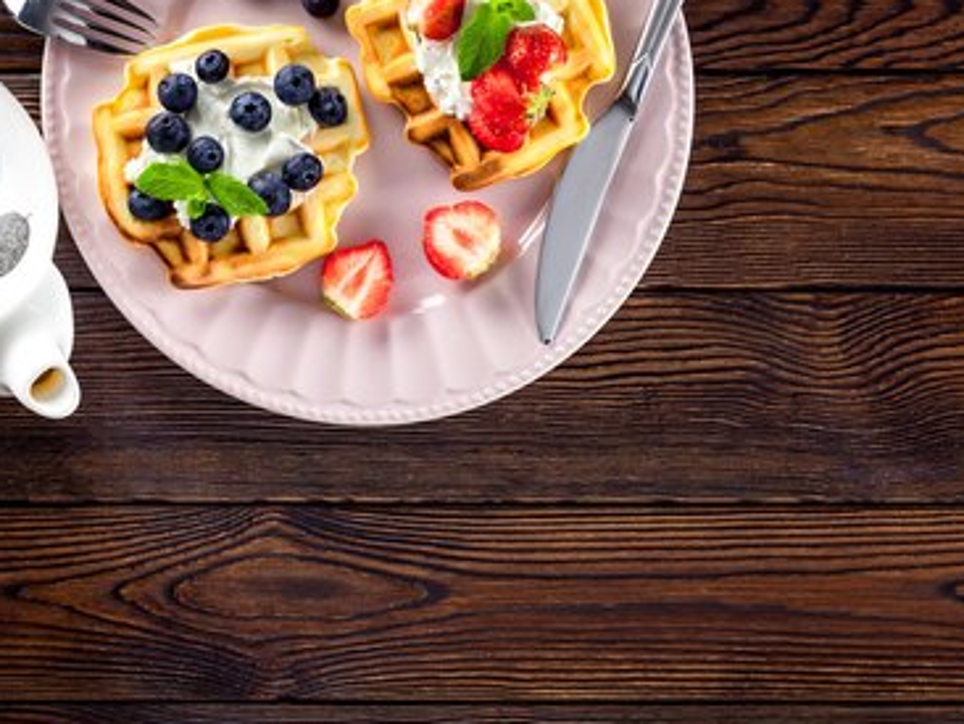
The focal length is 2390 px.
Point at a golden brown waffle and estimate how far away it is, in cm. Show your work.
Position in the image: (248, 232)
Opposite edges: (193, 32), (272, 275)
Size in pixels = sqrt((272 - 193)^2 + (275 - 32)^2) = 256 px
True size: about 11.2 cm
Distance from the camera = focal length * true size / size in pixels = 2390 * 11.2 / 256 = 104.6 cm
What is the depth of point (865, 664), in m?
1.146
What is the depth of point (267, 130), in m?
1.041
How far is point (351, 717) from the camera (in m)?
1.135
